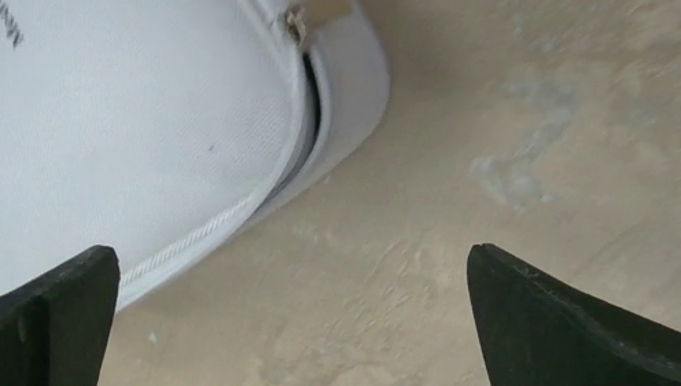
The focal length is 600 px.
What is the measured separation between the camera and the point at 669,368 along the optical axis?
75mm

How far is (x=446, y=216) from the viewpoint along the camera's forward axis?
0.941ft

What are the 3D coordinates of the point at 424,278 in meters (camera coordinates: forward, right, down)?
(0.297, 0.041, 0.042)

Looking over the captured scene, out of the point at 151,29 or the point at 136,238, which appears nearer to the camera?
the point at 151,29

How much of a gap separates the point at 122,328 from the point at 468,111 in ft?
0.81

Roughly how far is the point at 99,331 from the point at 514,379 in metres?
0.09

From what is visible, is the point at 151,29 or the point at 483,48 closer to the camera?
the point at 151,29

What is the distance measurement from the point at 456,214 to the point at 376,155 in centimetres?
4.7

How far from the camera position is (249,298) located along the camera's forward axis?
13.00 inches

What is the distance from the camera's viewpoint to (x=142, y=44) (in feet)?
0.69

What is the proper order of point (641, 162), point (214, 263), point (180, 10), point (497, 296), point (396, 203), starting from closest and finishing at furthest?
point (497, 296) < point (180, 10) < point (641, 162) < point (396, 203) < point (214, 263)

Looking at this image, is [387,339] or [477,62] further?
[387,339]

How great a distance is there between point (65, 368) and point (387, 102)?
200 millimetres

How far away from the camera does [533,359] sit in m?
0.11

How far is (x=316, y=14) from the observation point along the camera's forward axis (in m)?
0.20

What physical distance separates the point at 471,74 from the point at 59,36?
172mm

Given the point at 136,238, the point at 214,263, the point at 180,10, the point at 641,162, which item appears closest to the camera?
the point at 180,10

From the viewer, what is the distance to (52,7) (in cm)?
21.8

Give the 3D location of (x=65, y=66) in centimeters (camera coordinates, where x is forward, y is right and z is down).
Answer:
(22.2, -10.6, -4.9)

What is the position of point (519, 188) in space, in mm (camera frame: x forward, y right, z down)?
(274, 80, -2)

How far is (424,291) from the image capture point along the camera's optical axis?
0.978 feet

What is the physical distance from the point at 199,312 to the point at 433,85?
0.18m

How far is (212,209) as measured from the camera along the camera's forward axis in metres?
0.21
